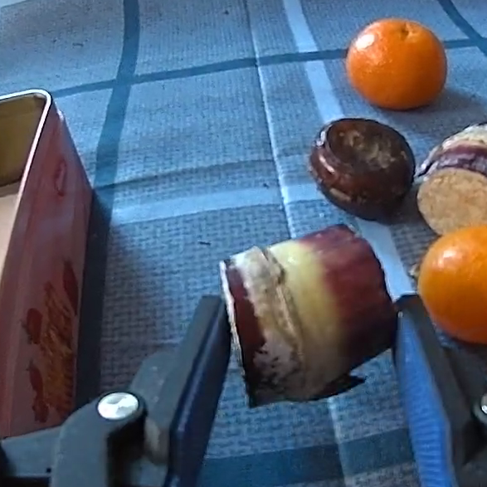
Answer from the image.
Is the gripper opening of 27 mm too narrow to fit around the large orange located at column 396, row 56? Yes
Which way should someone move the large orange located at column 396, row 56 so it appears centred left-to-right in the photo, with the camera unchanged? Left
